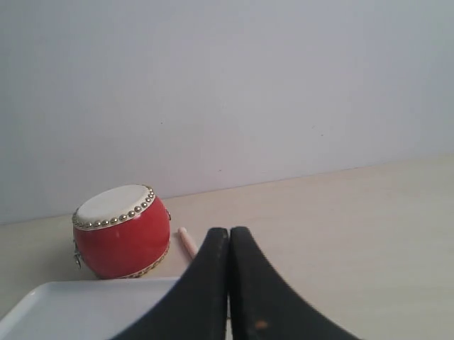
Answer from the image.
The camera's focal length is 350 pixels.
The real-world width of the drum at [121, 231] is close to 14.2 centimeters.
The distance from the camera to the tray at [79, 307] is 47.8 centimeters.
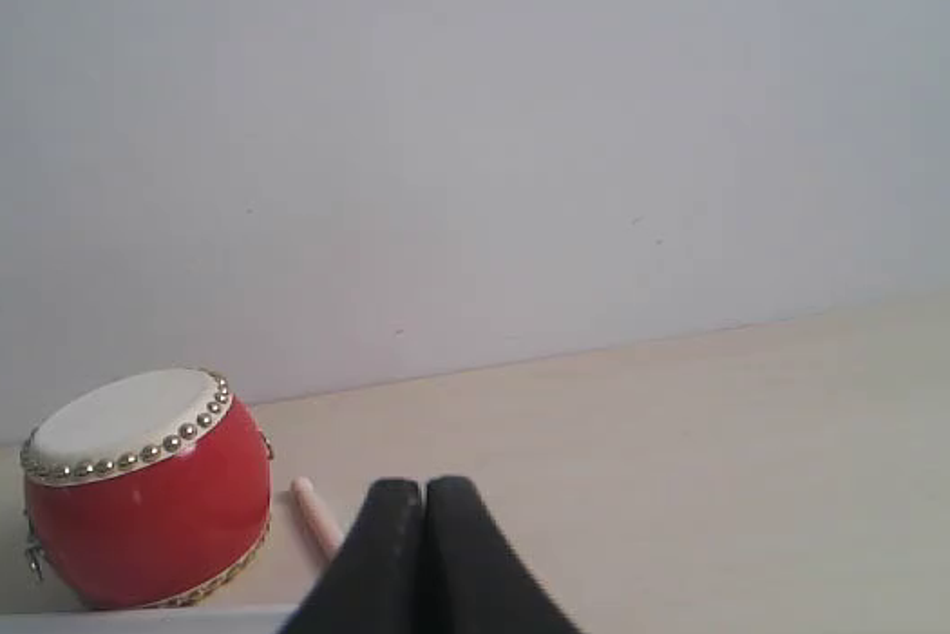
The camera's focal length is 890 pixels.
The distance from the camera to the drum at [145, 486] is 49.4 centimeters.
